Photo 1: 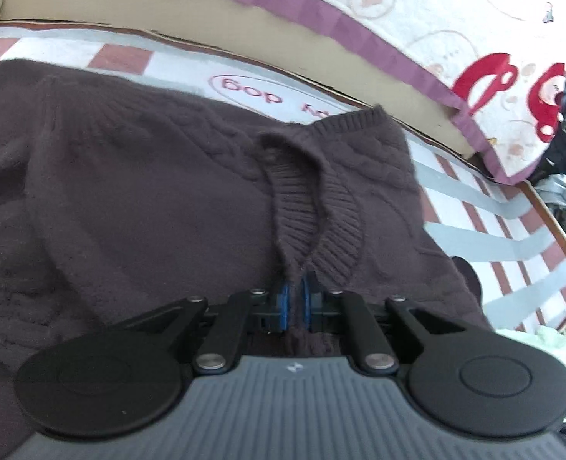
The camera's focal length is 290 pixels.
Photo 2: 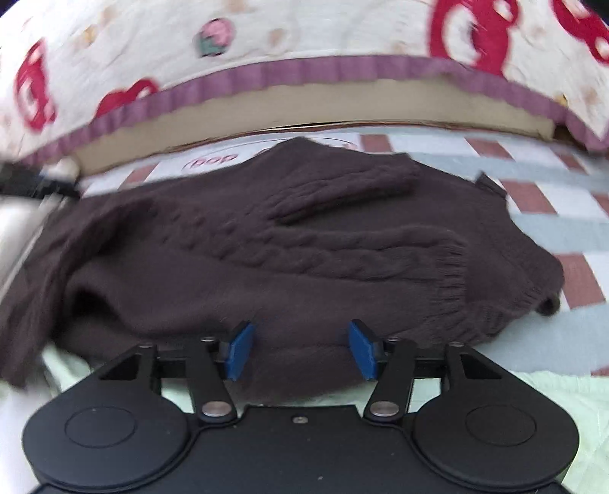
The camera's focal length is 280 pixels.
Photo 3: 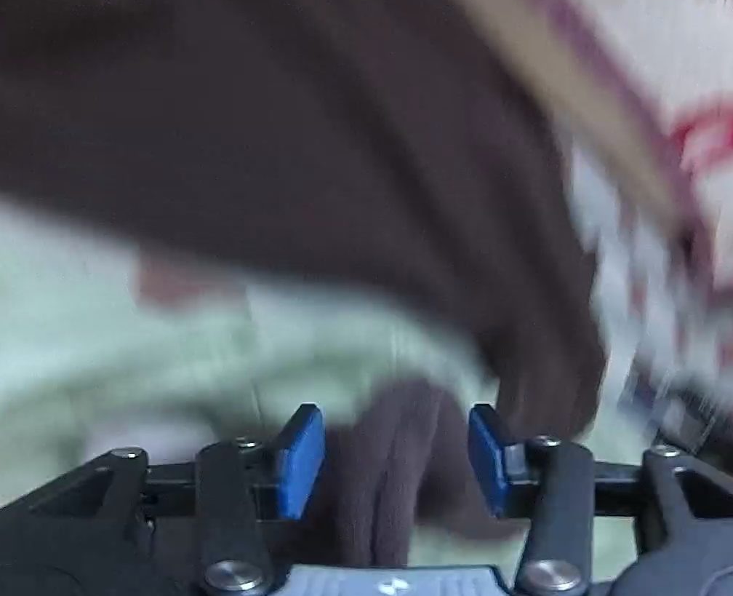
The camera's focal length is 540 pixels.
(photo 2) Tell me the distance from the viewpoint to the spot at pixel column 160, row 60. Roughly 35.8 cm.
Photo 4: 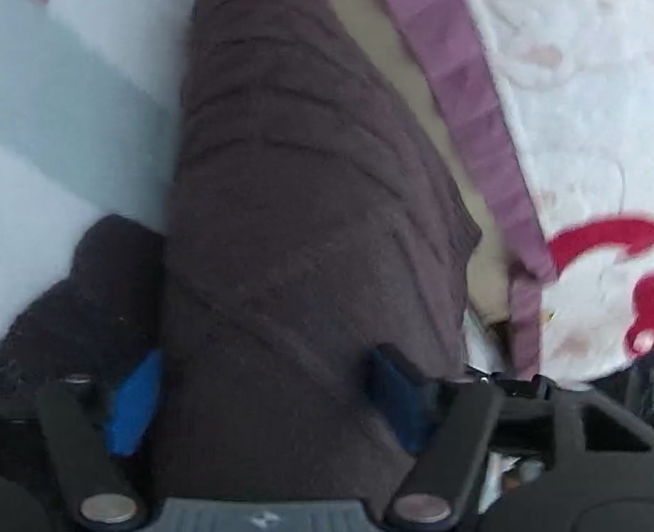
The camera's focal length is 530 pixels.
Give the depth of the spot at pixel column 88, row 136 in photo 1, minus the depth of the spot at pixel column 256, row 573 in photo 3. 9.7 cm.
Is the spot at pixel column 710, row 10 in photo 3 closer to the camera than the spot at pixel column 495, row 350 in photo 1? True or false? False.
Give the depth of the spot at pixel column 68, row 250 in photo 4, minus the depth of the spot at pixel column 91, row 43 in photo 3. -13.5 cm.
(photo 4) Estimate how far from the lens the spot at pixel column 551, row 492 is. Roughly 6.7 cm.
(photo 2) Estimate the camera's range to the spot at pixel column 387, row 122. Roughly 42.9 cm.
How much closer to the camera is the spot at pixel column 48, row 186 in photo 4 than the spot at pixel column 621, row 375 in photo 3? 58.1 cm.
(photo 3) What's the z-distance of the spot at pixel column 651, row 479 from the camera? Roughly 8.4 cm.
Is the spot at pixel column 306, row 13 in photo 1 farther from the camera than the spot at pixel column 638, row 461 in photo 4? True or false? True.
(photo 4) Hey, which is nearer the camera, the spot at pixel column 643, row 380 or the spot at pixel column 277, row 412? The spot at pixel column 277, row 412.
